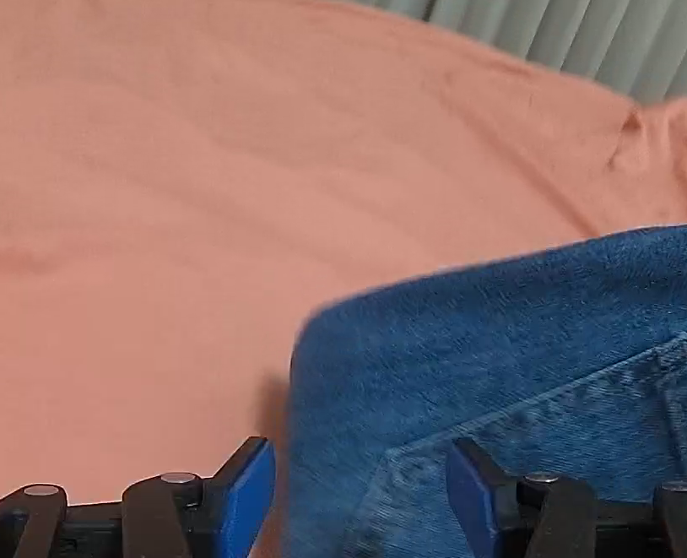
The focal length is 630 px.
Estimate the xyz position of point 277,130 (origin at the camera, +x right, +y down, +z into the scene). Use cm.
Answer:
(-5.5, -12.2, 50.9)

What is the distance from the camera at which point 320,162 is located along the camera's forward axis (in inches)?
19.31

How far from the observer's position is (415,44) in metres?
0.821

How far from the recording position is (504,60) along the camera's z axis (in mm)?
894

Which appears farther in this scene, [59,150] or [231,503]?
[59,150]

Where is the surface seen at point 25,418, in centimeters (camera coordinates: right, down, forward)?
(-13.2, 5.7, 23.5)

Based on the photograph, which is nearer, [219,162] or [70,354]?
[70,354]

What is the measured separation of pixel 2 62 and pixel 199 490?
1.620ft

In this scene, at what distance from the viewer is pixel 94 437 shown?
0.792 ft

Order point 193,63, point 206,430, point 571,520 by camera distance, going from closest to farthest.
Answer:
point 571,520 < point 206,430 < point 193,63

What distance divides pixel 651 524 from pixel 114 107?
1.528 feet

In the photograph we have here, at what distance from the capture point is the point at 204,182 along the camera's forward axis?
417mm

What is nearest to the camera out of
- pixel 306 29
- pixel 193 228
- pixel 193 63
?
pixel 193 228

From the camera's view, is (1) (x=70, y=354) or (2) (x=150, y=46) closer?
(1) (x=70, y=354)

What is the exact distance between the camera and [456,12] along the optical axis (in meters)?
1.427

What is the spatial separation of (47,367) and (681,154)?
0.818 m

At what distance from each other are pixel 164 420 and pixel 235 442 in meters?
0.032

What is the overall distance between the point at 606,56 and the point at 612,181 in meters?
1.075

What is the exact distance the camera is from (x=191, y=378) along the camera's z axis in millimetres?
285

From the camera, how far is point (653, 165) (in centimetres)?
74.3

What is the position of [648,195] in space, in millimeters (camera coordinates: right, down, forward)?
(358, -101, 680)

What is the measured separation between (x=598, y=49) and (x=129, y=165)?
1.488m

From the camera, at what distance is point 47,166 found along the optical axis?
37.2 cm
